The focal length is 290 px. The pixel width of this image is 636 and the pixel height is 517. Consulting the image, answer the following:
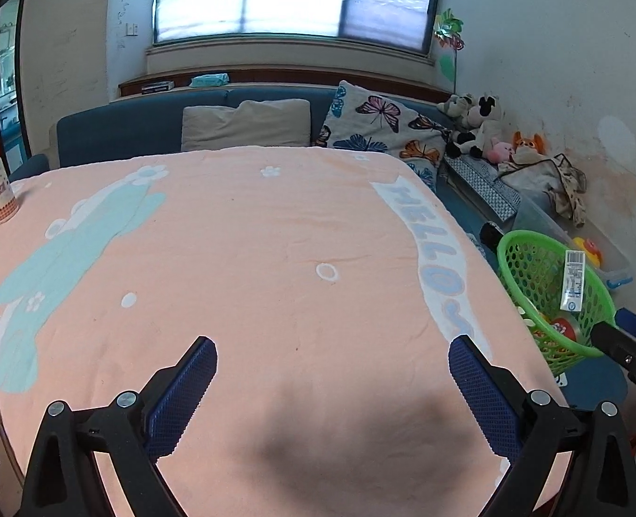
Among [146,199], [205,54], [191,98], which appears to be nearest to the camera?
[146,199]

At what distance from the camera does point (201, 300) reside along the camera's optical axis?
281 millimetres

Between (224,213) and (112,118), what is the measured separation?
1268mm

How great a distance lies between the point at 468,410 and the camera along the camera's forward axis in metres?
0.21

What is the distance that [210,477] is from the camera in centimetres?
15.2

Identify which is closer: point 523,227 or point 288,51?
point 523,227

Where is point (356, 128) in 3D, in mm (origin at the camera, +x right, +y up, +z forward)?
(161, 564, 1159)

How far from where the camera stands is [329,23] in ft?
5.01

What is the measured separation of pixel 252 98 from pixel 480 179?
3.587ft

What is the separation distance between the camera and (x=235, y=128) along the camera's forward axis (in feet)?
3.66

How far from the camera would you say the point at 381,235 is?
39.9 cm

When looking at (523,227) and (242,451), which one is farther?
(523,227)

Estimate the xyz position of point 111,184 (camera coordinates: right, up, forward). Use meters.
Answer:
(-0.419, 0.147, 0.461)

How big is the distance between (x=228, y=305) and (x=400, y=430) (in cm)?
19.8

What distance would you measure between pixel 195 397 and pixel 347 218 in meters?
0.36

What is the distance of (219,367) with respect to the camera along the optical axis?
22.6 cm

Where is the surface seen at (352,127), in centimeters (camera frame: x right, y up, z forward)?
(14.4, 56.8, 115.8)

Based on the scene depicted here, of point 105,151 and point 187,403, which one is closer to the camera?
point 187,403

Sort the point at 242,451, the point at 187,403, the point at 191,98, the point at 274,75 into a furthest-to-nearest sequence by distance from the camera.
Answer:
the point at 274,75 → the point at 191,98 → the point at 242,451 → the point at 187,403

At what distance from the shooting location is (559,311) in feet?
1.20

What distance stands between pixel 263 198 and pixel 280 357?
0.28 m

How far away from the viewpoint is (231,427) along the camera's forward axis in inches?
7.34

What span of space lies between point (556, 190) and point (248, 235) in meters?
1.08
